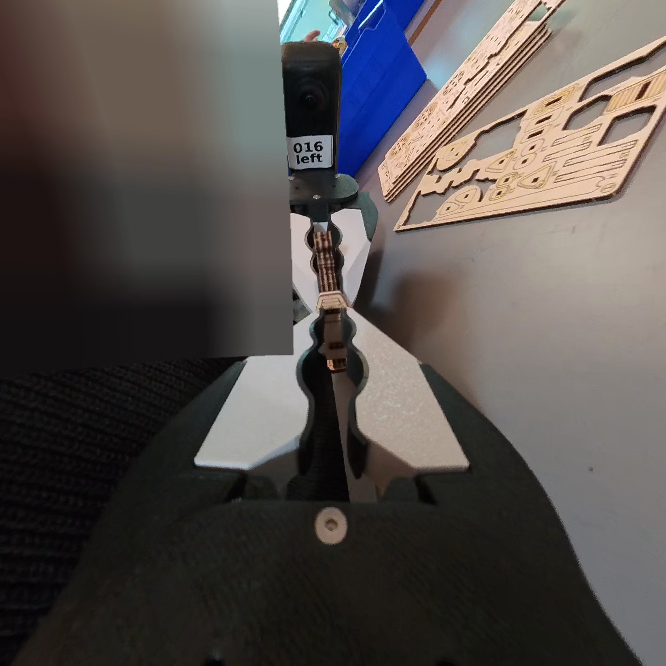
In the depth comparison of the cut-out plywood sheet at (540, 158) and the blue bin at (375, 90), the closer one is the cut-out plywood sheet.
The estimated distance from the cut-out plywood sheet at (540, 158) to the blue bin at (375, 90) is 34 cm.
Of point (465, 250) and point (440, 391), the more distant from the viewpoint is point (465, 250).
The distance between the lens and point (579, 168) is 14 cm.
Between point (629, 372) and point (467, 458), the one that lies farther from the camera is point (629, 372).
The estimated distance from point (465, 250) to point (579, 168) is 6 cm.
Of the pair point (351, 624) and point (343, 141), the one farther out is point (343, 141).
